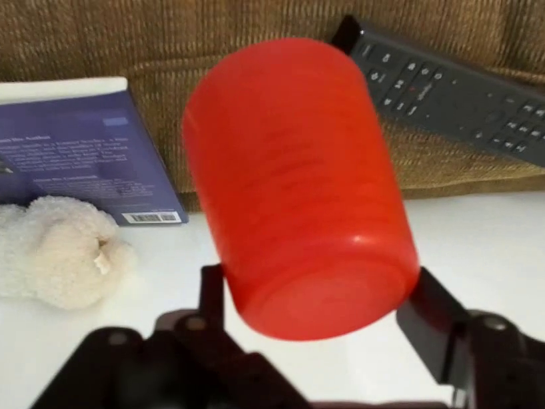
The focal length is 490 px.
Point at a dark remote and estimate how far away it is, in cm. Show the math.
Location: (470, 100)
Edge pixels: (448, 139), (475, 69)
Size in the image = √((475 − 448)² + (139 − 69)²) = 75 px
True size ≈ 4.8 cm
Depth = focal length × true size / size in the image = 490 × 4.8 / 75 = 31.4 cm
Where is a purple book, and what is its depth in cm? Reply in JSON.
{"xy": [71, 147], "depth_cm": 32.0}
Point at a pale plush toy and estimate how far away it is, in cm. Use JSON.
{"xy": [16, 250], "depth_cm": 36.5}
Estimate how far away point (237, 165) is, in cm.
15.6
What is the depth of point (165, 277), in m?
0.462
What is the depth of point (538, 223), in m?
0.489
